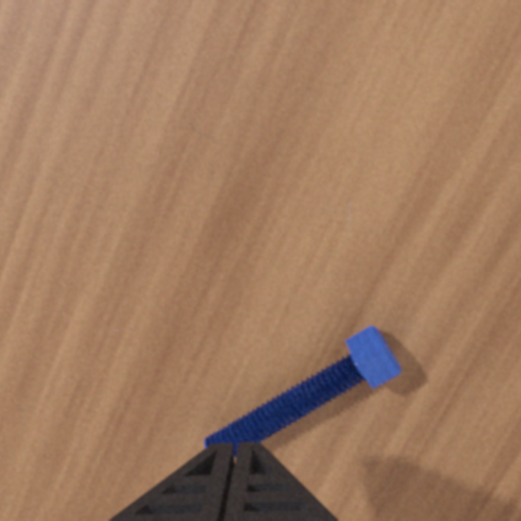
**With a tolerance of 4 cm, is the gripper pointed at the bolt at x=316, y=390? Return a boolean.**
True

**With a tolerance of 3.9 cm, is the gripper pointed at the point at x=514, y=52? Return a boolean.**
False

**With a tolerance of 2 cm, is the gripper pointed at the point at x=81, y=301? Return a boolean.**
False

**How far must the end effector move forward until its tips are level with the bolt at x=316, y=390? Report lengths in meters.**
0.033 m.

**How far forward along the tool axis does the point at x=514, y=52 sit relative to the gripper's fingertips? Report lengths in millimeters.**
41 mm.

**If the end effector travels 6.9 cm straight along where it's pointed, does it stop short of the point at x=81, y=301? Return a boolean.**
False

